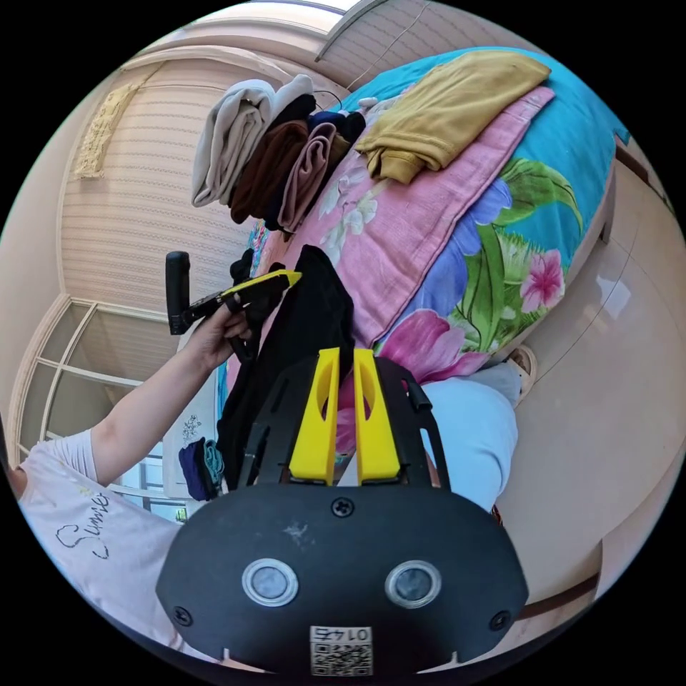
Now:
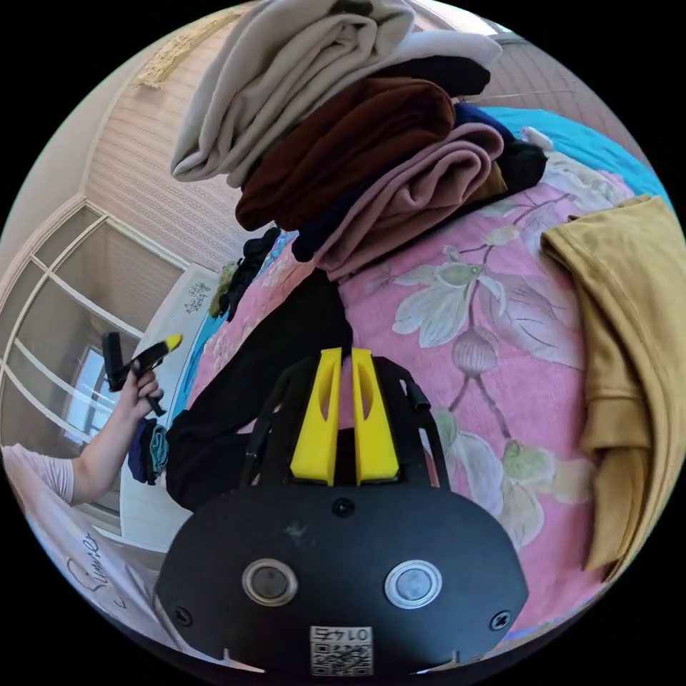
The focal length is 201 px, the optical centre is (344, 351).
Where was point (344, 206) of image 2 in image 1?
[281, 191]
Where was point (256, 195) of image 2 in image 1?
[240, 201]
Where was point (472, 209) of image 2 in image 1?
[340, 161]
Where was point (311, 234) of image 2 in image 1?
[272, 211]
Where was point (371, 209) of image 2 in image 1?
[293, 185]
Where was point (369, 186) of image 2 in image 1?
[288, 177]
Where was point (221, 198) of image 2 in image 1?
[193, 249]
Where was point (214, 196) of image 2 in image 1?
[186, 250]
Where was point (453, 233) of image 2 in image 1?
[333, 176]
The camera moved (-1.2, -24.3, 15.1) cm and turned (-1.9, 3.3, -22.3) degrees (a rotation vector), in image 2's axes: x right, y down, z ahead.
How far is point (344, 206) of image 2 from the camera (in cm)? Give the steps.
Match in image 1: (281, 191)
Lens distortion: too large to triangulate
Estimated depth ≈ 19.0 cm
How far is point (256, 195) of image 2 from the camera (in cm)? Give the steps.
Match in image 1: (240, 201)
Lens distortion: too large to triangulate
Estimated depth ≈ 16.9 cm
